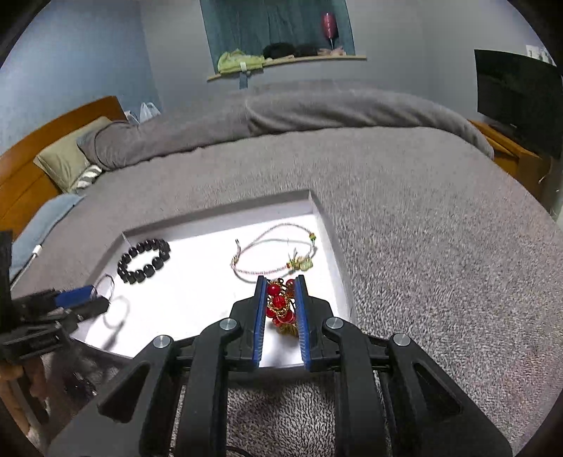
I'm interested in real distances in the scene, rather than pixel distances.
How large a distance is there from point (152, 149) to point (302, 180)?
2.427 ft

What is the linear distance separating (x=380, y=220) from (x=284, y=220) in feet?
0.375

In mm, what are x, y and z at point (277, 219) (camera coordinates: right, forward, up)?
(-2, 264, 14)

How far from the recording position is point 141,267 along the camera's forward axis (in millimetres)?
249

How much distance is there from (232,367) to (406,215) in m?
0.243

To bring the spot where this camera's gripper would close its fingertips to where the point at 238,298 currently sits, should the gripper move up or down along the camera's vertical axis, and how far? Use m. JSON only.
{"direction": "down", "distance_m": 0.024}

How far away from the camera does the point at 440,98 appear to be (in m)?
1.388

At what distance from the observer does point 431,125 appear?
0.470 meters

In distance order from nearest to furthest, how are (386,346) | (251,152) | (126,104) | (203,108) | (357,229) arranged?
(386,346) < (357,229) < (251,152) < (203,108) < (126,104)

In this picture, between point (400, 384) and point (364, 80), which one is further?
point (364, 80)

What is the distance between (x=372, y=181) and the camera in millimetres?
302

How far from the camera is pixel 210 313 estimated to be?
0.584 ft

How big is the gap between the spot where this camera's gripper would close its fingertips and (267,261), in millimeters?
87

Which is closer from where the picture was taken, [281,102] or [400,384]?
[400,384]

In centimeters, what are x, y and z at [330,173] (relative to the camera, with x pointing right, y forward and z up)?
(8.6, 34.6, 9.5)

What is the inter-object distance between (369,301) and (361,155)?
1.043 feet

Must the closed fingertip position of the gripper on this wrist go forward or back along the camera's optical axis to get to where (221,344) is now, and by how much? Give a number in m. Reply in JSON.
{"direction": "back", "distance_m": 0.064}

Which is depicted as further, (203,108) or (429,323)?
(203,108)

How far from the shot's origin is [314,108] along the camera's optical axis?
0.566 m

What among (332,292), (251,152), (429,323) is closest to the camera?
(429,323)

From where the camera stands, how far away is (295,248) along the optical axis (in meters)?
0.221

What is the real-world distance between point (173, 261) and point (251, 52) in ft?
8.928

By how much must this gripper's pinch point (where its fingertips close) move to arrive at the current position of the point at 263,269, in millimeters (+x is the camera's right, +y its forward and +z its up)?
(-16, 79, -1)

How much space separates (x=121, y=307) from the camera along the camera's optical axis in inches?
7.78

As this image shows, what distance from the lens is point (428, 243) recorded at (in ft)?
0.607

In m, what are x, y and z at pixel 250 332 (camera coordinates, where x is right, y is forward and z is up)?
(-0.010, 0.073, -0.038)

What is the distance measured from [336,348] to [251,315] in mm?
36
